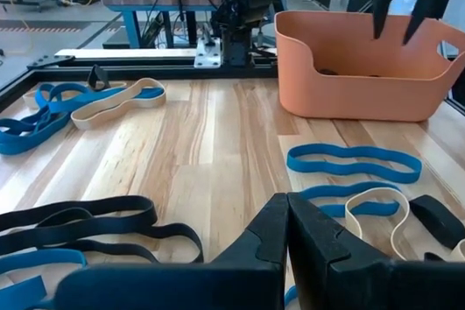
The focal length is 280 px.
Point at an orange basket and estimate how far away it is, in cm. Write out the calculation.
Pixel: (392, 81)
Endpoints: (278, 62), (461, 70)
Size in pixels = sqrt((461 - 278)^2 + (70 - 62)^2) = 183 px
Real size: about 25.3 cm
Depth = focal length * real size / size in pixels = 280 * 25.3 / 183 = 38.7 cm
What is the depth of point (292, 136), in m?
0.396
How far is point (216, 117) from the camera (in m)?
0.431
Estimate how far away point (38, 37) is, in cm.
354.4
